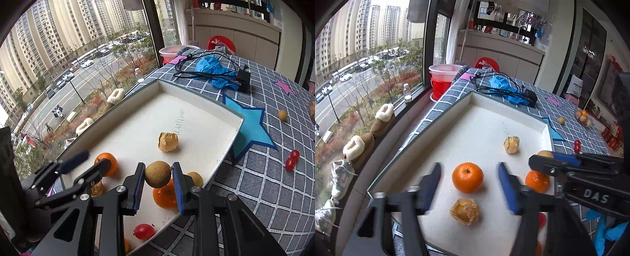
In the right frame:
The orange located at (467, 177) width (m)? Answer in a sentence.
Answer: Edge to edge, the orange located at (467, 177) spans 0.036 m.
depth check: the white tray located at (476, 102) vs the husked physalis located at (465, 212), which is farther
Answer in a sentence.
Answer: Of the white tray located at (476, 102) and the husked physalis located at (465, 212), the one farther from the camera is the white tray.
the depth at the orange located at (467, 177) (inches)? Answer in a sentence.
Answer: Measured from the camera, the orange located at (467, 177) is 4.9 in away.
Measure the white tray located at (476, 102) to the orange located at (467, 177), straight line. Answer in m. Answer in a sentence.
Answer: The white tray located at (476, 102) and the orange located at (467, 177) are 0.210 m apart.
